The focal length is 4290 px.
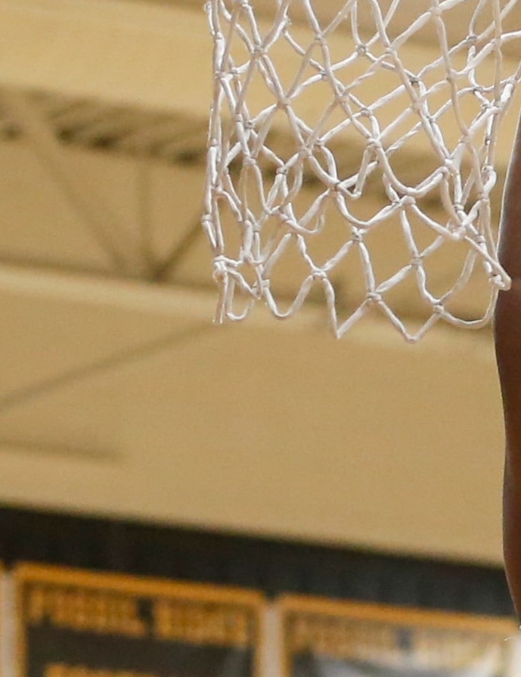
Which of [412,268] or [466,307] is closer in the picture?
[412,268]

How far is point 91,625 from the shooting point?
16.0m

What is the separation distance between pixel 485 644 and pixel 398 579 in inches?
17.3

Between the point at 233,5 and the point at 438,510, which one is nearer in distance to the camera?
the point at 233,5

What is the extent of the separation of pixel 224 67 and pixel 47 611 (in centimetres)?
1020

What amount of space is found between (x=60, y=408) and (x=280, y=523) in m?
1.03

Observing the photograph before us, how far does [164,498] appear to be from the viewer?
16.7 meters

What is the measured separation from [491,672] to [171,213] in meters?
2.49

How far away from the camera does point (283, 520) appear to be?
55.8 feet

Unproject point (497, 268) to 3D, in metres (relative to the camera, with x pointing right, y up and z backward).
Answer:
(0.28, 0.08, -5.15)

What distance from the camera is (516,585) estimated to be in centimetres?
563

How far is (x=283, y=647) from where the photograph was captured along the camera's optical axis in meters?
16.5

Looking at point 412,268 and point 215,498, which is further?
point 215,498

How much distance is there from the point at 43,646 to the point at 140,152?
1852mm

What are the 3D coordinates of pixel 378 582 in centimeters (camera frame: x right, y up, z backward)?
(47, -97, -1701)

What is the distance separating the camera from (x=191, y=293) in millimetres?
14842

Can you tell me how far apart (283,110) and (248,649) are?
10.6 meters

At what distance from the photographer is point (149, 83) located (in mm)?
12662

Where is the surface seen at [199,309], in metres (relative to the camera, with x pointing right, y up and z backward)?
(-0.21, 0.10, -15.05)

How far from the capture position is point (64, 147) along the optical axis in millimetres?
15746

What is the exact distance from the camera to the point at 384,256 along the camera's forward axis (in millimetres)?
16011
